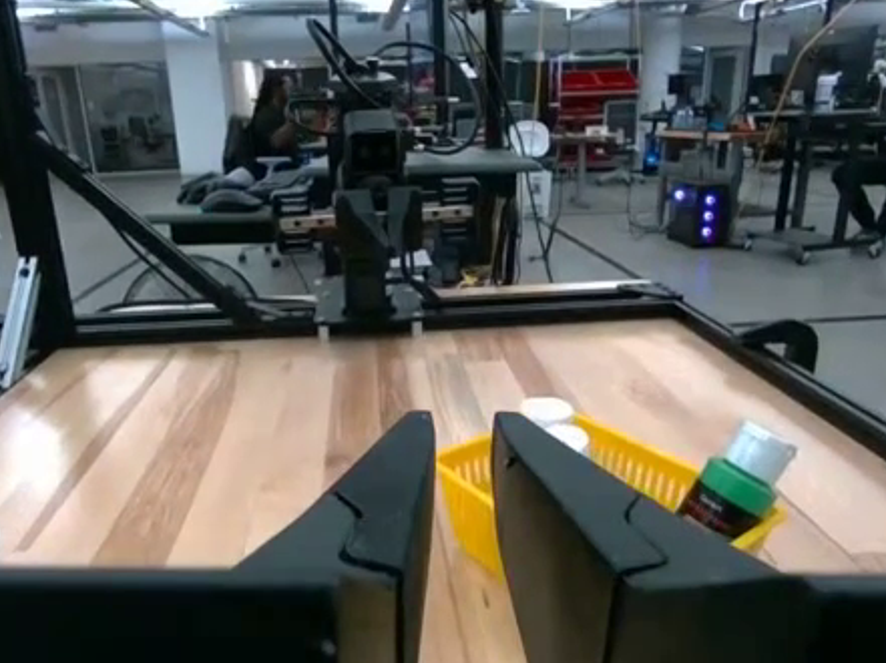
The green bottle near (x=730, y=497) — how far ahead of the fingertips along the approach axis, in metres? 0.161
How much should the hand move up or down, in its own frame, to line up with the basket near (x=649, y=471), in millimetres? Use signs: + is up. -154
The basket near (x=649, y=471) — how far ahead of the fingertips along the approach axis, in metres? 0.226
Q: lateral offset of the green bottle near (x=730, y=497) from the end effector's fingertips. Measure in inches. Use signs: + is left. -5.6
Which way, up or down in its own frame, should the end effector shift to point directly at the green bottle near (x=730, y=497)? down
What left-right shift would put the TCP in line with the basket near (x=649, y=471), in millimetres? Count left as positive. -132
